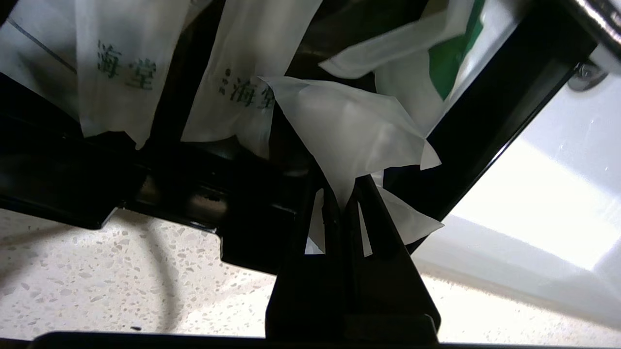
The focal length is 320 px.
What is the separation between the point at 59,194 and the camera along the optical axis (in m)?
0.108

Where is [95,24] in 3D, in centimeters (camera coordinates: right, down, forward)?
(-6.5, -4.7, 9.4)

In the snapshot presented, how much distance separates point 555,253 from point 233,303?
18.41 inches

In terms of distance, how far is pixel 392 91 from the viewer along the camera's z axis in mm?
123

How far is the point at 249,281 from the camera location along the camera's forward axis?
206mm

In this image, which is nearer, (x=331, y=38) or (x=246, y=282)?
(x=331, y=38)

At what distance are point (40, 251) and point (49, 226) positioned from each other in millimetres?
18

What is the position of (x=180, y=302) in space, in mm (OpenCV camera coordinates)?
(-85, 80, 203)

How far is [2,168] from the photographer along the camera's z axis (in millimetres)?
105

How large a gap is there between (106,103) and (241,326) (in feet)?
0.586

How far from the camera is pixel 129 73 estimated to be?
10.3cm

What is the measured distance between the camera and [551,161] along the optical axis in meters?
0.388

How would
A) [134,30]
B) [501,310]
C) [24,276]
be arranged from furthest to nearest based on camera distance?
1. [501,310]
2. [24,276]
3. [134,30]

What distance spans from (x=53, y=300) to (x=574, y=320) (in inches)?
18.39

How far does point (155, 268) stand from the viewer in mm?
186

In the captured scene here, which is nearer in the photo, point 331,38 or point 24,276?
point 331,38

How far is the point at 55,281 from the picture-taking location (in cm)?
17.7
